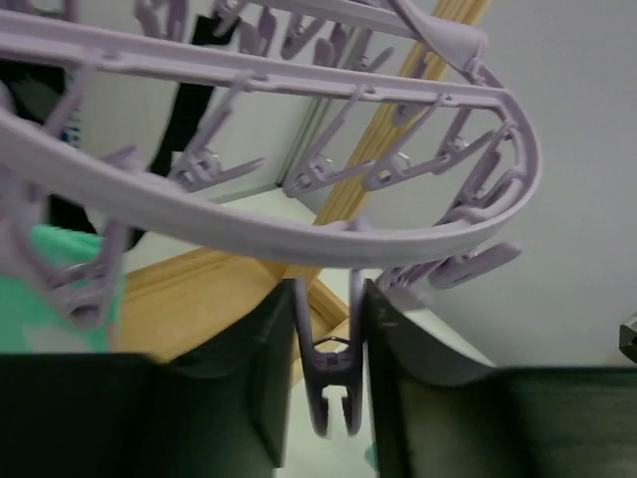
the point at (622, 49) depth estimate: 57.2 centimeters.
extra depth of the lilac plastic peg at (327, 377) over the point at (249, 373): 5.4 centimeters.
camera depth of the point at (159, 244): 62.1 centimeters.
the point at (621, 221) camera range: 63.1 centimeters.
